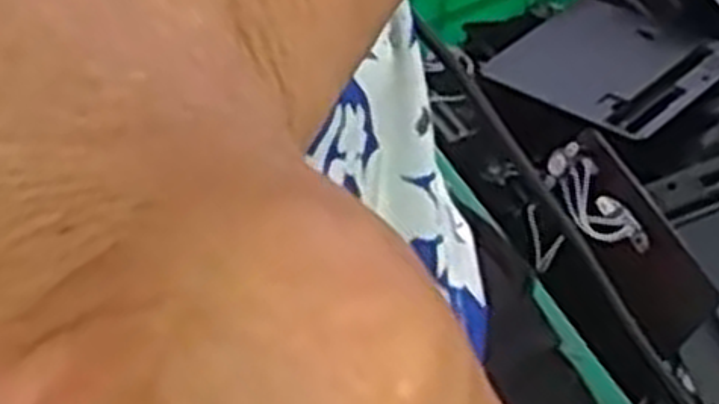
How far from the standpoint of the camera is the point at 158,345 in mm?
83

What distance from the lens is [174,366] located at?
0.268 ft

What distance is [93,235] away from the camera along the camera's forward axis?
0.091m

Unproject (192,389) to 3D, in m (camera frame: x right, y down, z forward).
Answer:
(-0.011, 0.013, 0.081)

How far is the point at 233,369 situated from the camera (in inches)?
3.19

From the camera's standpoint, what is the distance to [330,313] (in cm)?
8.2

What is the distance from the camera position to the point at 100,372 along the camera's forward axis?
86 mm

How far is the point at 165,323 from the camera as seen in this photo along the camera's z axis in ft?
0.273

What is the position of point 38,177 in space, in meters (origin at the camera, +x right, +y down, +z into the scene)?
(-0.026, -0.002, 0.097)

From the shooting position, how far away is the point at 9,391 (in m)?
0.089

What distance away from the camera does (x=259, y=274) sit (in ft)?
0.273

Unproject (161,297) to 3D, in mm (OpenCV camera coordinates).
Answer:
(-14, 7, 84)
